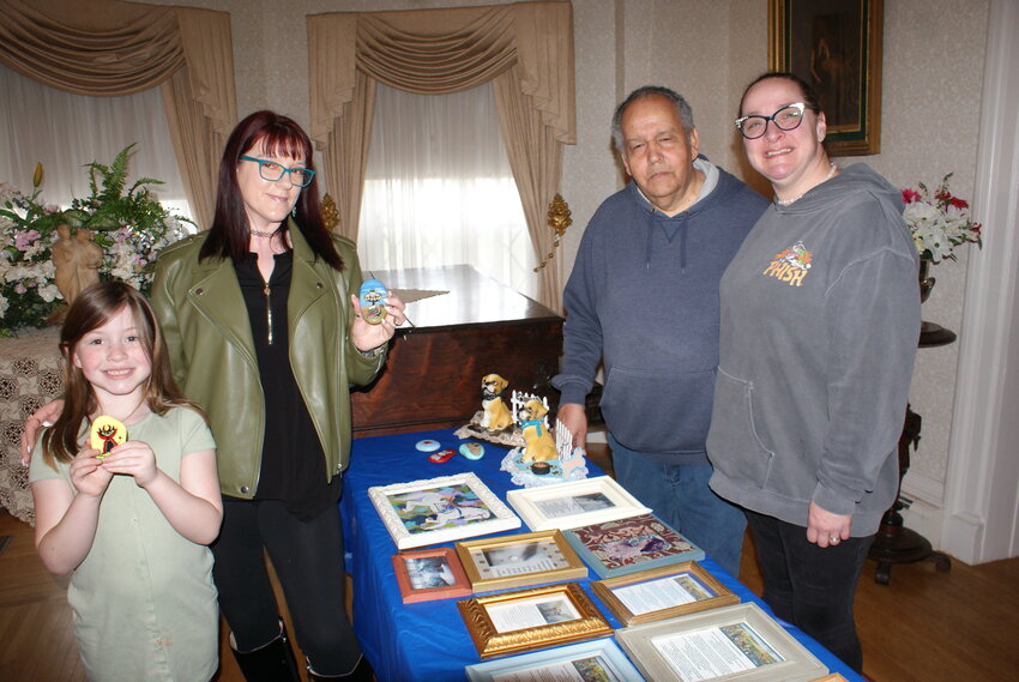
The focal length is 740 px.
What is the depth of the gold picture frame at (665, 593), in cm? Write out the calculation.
Endpoints: (592, 583), (739, 602)
Physical size ≈ 29.7 cm
Size in pixels = √((739 − 592)² + (602 − 583)²) = 148 px
Distance = focal length × physical size / size in pixels = 740 × 29.7 / 148 = 148.5 cm
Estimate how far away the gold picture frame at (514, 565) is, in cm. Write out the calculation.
Endpoints: (463, 568), (575, 553)
Physical size ≈ 24.9 cm
Size in pixels = √((575 − 463)² + (568 − 553)²) = 113 px
Distance = focal length × physical size / size in pixels = 740 × 24.9 / 113 = 163.1 cm
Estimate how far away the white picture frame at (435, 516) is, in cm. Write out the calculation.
Endpoints: (368, 489), (521, 526)
Physical size ≈ 39.8 cm
Size in pixels = √((521 − 368)² + (526 − 489)²) = 157 px
Distance = focal length × physical size / size in pixels = 740 × 39.8 / 157 = 187.6 cm
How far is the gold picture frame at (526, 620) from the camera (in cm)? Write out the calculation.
Endpoints: (467, 629), (595, 606)
Physical size ≈ 25.0 cm
Size in pixels = √((595 − 467)² + (629 − 606)²) = 130 px
Distance = focal length × physical size / size in pixels = 740 × 25.0 / 130 = 142.3 cm
